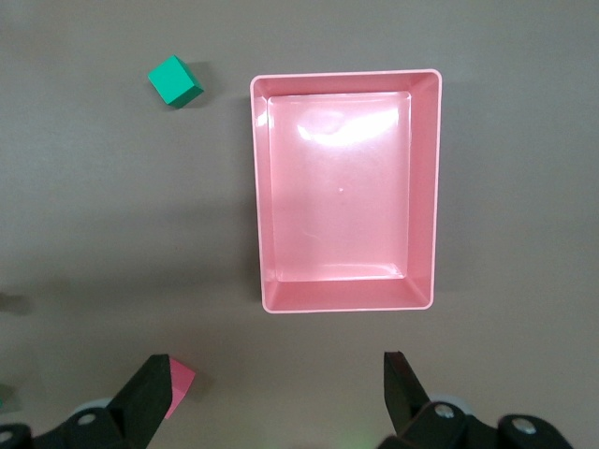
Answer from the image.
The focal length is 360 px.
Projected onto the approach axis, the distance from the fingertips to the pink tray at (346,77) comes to 320 mm.
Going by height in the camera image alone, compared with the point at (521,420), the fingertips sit higher.
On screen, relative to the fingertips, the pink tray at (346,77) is higher.
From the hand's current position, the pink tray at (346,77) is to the right.
